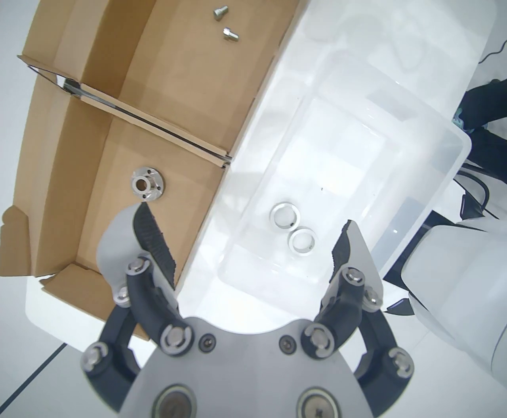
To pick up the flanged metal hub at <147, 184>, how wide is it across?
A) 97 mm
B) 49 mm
B)
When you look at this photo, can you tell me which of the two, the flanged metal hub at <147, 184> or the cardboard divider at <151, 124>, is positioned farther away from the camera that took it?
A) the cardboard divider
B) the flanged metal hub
B)
